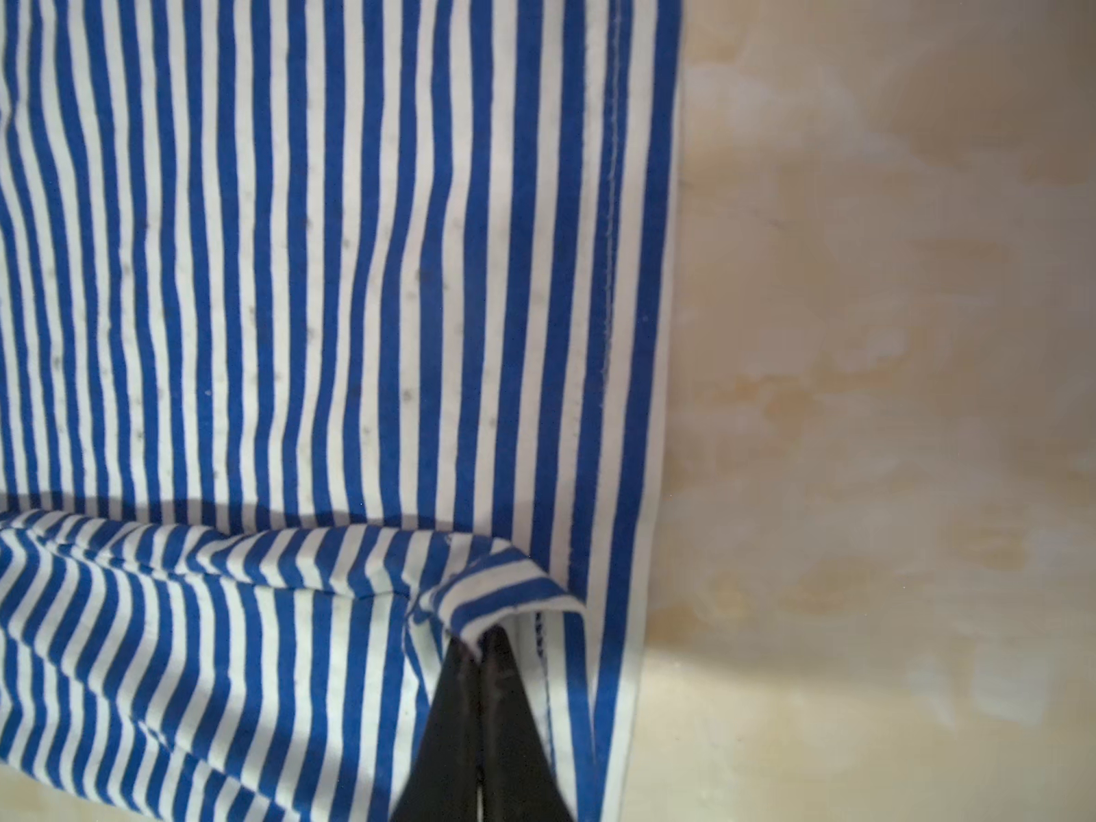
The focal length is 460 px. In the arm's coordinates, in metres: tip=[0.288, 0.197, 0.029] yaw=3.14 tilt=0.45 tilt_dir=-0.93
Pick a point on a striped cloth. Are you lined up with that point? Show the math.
Striped cloth: pixel (257, 261)
Spot straight below the gripper: (495, 610)
Error right in the image ~ -0.059 m
Error up in the image ~ 0.078 m
Image right, in the arm's axes = (cos(yaw), sin(yaw)) = (cos(3.14), sin(3.14)) = (-1.000, 0.002)
Image up, in the arm's axes = (-sin(yaw), cos(yaw)) = (-0.002, -1.000)
Move = error right * image right + error up * image up = -0.059 * (-1.000, 0.002) + 0.078 * (-0.002, -1.000) = (0.059, -0.078) m
Target = tip + move = (0.288, 0.197) + (0.059, -0.078) = (0.347, 0.119) m
Distance to move = sqrt(0.059**2 + (-0.078)**2) = 0.098 m
Lined up (within 0.02 m)? 0.098 >= 0.02, so no
